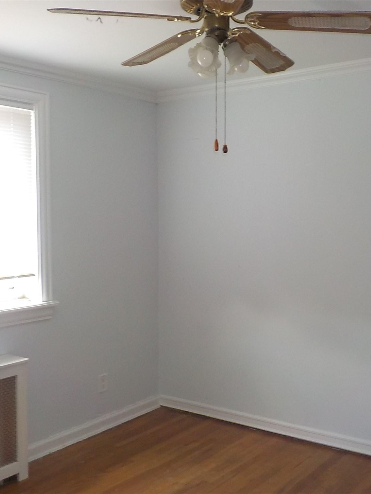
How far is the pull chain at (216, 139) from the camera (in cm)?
202.2
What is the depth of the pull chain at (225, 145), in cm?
202.1
